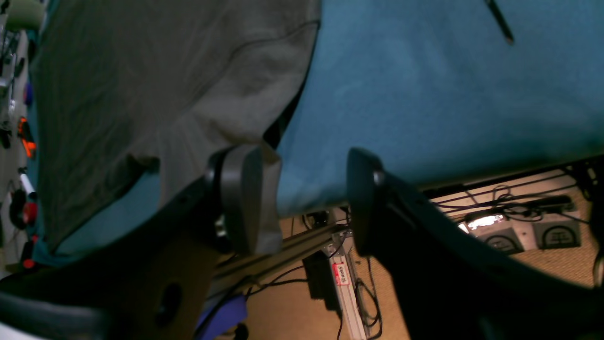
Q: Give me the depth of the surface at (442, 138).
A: 141mm.
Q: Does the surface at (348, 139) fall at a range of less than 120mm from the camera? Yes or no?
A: No.
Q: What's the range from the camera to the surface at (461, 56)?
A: 136mm.
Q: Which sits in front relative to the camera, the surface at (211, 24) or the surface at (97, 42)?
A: The surface at (211, 24).
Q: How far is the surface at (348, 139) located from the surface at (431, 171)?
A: 52mm.
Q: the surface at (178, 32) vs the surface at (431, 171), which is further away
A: The surface at (178, 32).
